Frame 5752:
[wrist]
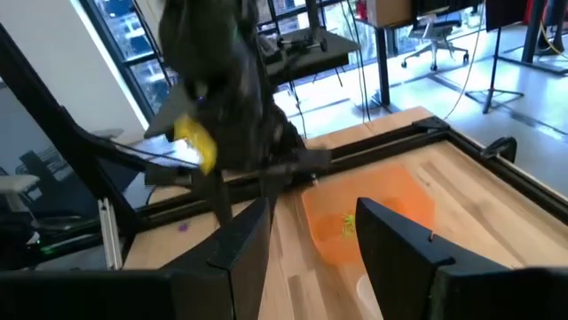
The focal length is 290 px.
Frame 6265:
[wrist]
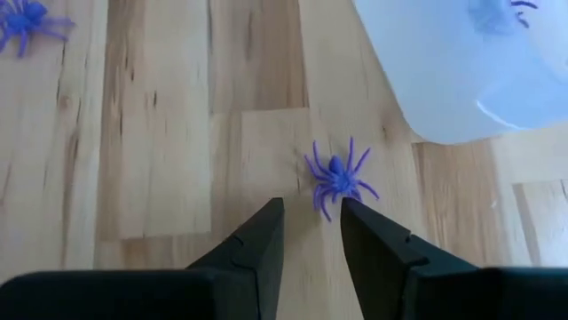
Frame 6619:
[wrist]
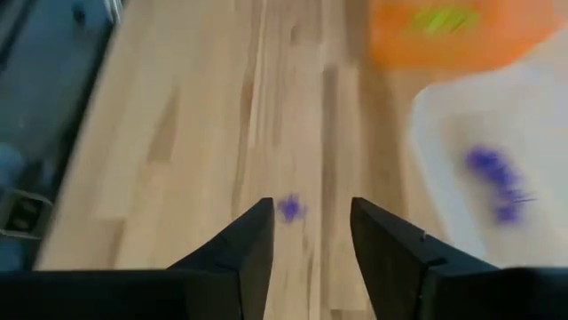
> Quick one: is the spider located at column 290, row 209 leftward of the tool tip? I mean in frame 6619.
Yes.
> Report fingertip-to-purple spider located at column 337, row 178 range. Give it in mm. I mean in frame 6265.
18 mm.
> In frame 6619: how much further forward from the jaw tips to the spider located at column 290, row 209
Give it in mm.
174 mm.
